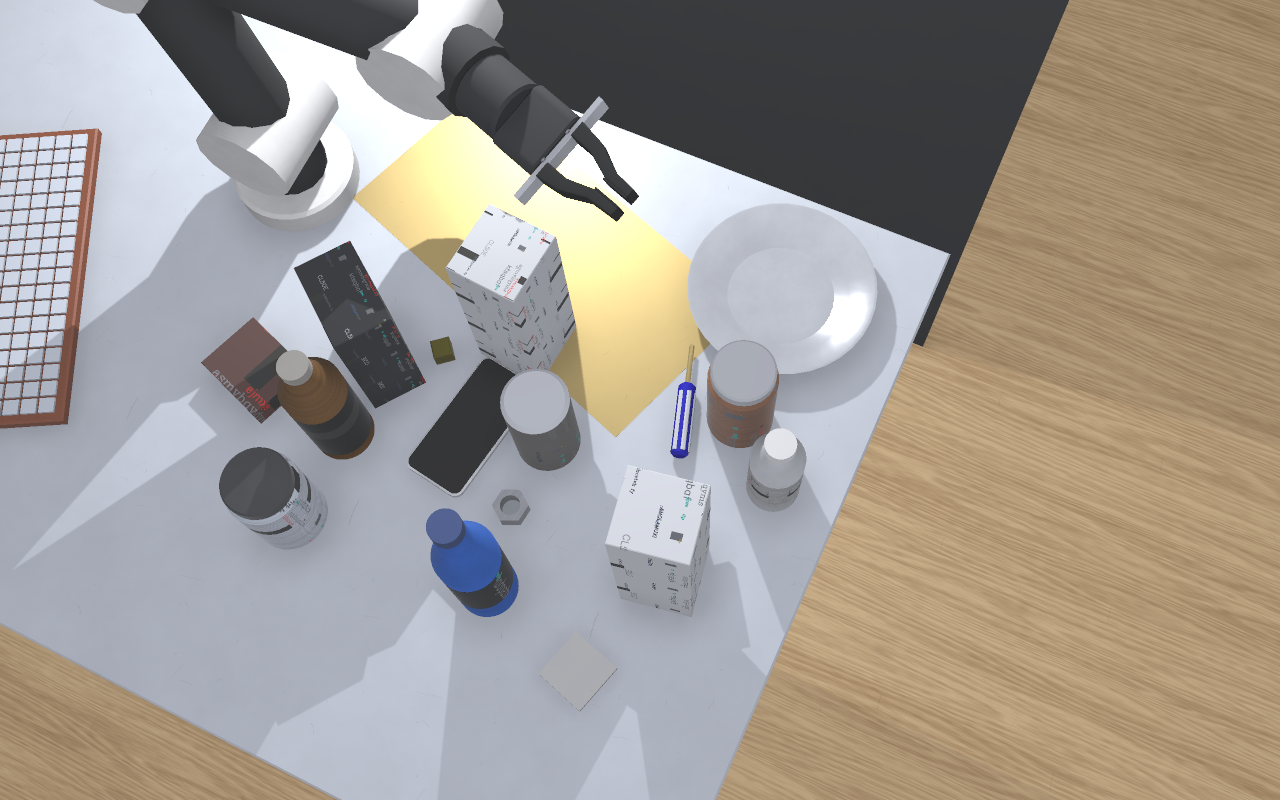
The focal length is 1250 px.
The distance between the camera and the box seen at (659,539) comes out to 1.02 m.
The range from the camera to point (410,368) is 1.27 m.
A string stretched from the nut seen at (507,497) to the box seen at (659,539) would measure 0.28 m.
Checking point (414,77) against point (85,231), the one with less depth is point (414,77).
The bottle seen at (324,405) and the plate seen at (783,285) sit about 0.49 m from each other.
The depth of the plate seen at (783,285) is 1.33 m.
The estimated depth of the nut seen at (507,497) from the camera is 1.26 m.
